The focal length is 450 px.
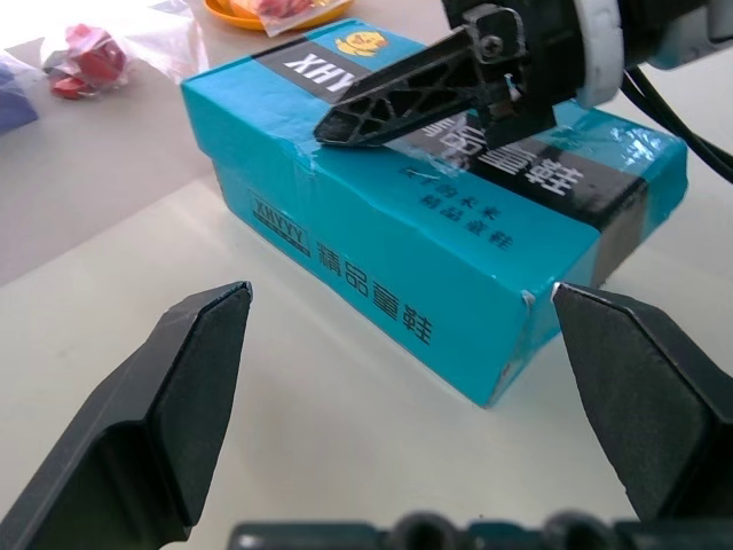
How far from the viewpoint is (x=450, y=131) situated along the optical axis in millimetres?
216

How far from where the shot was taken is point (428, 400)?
0.215 meters

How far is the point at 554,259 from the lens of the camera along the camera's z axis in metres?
0.160

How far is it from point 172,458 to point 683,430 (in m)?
0.072

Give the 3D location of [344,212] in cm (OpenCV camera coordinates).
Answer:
(-1.0, -2.8, 20.0)

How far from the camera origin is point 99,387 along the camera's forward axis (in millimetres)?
64

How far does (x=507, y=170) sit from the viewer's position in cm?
19.5

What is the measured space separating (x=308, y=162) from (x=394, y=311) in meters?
0.079

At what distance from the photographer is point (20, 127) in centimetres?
39.5

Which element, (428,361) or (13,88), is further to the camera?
(13,88)

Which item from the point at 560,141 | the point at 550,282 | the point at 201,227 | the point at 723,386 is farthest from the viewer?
the point at 201,227

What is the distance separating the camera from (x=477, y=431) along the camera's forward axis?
204mm

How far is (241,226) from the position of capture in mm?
304

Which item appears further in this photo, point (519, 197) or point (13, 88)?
point (13, 88)

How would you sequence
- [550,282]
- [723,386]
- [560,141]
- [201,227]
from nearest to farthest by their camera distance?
[723,386] < [550,282] < [560,141] < [201,227]

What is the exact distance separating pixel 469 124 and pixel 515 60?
0.205 feet

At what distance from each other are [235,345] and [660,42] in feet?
0.558

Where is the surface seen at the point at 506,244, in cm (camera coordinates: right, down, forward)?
(5.1, -1.2, 16.6)

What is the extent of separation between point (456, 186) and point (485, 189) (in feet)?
0.039

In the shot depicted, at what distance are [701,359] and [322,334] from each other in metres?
0.190

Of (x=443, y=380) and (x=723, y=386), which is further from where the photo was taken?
(x=443, y=380)

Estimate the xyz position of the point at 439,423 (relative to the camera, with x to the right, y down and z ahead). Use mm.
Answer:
(33, 68, 208)

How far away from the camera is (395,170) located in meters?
0.196
